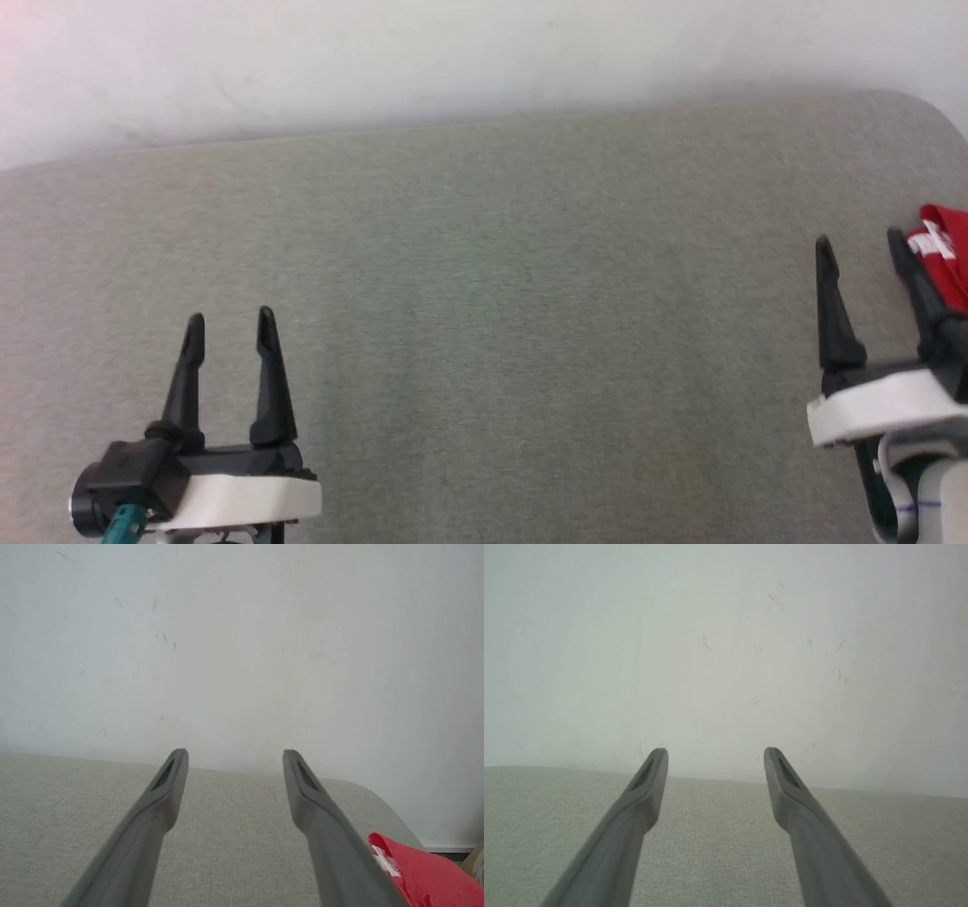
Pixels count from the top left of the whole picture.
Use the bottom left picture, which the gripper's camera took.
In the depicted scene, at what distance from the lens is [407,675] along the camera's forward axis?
488mm

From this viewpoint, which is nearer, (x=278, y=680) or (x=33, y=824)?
(x=33, y=824)

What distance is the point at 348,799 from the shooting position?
1.429ft

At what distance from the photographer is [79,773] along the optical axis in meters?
0.38

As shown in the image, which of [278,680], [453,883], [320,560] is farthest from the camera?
[278,680]

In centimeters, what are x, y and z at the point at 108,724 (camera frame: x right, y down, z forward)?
(-28.0, -0.1, 51.1)

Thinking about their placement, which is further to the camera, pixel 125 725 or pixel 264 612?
pixel 125 725

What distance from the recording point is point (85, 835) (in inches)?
10.82

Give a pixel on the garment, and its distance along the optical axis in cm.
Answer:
(423, 876), 26.1 cm

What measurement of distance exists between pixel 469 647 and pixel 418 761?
0.850ft

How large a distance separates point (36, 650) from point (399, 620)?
0.66 metres

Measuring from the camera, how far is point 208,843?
0.29 meters

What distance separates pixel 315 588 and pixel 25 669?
0.55m

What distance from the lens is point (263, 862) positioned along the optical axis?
281 mm

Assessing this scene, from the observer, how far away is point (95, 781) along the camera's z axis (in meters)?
0.37

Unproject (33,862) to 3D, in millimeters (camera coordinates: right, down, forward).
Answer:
(-210, 138, 237)

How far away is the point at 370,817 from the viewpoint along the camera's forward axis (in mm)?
394

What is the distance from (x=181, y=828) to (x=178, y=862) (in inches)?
1.88
